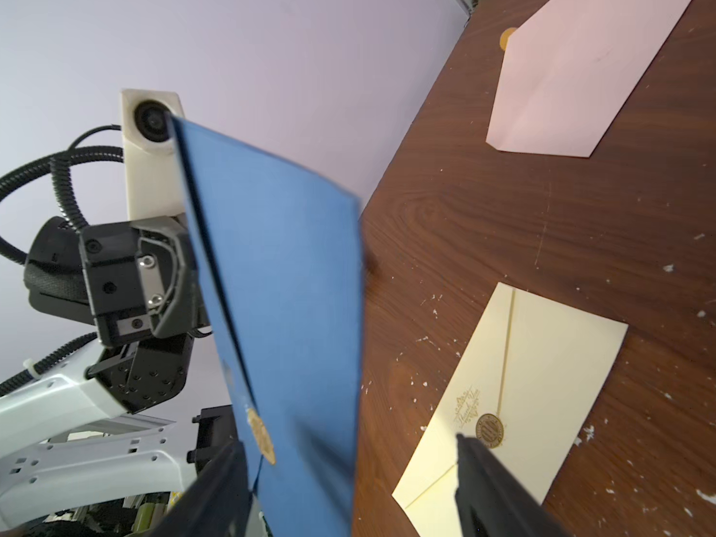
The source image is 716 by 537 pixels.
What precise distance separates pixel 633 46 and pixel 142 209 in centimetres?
45.8

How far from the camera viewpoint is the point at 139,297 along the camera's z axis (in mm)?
195

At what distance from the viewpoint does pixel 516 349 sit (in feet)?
1.021

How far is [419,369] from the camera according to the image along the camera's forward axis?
1.274 feet

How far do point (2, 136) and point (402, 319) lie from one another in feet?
2.090

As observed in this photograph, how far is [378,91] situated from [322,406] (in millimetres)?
652

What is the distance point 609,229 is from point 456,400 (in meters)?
0.200

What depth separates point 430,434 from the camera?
1.105ft

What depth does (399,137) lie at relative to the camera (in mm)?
679

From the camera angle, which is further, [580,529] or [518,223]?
[518,223]

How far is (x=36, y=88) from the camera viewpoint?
447 mm

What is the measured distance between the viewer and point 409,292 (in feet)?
1.520

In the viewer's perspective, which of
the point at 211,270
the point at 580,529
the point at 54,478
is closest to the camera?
the point at 211,270

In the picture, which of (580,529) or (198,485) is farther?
(580,529)

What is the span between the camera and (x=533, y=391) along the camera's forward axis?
0.283 m

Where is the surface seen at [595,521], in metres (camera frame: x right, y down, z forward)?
(0.152, 0.152, 0.215)

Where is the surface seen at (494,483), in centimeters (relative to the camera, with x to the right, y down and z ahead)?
(3.1, 4.6, 7.5)

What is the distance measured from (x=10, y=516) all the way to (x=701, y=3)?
791 millimetres

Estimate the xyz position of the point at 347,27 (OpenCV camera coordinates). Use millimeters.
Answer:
(-20, -406, 587)

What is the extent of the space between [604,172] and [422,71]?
451 millimetres

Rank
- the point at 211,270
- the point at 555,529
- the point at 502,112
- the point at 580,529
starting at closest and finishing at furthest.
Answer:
1. the point at 555,529
2. the point at 211,270
3. the point at 580,529
4. the point at 502,112

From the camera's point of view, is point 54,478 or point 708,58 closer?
point 708,58

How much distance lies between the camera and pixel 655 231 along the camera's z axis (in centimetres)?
26.8
